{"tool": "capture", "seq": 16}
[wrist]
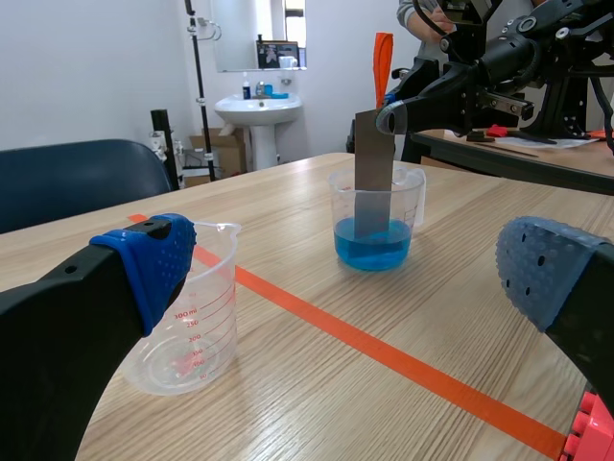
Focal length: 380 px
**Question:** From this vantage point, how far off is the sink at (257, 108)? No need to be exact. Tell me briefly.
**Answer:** About 2.4 m.

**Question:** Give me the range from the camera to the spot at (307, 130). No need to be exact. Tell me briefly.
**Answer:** About 2.6 m from the camera.

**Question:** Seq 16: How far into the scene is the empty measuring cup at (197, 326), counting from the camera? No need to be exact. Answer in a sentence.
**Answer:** The camera is 0.2 m from the empty measuring cup at (197, 326).

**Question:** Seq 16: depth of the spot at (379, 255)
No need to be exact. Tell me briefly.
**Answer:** About 0.4 m from the camera.

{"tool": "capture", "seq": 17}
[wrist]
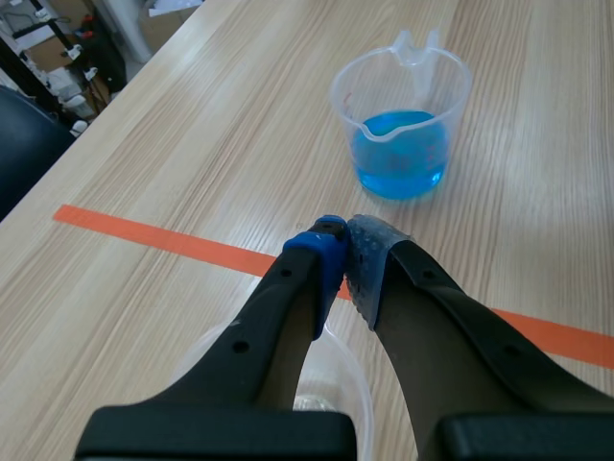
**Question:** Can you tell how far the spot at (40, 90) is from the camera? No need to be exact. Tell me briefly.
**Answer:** Looks like 1.6 m.

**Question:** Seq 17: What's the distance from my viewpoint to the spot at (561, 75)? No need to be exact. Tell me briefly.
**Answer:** Depth: 0.4 m.

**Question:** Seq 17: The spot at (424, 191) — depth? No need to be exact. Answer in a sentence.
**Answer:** It's 0.3 m away.

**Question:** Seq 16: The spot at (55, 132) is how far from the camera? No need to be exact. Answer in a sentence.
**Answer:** Its depth is about 1.8 m.

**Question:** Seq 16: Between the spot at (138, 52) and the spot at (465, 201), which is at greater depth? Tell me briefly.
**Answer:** The spot at (138, 52).

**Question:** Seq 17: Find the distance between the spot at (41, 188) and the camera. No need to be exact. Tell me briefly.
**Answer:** Around 0.4 m.

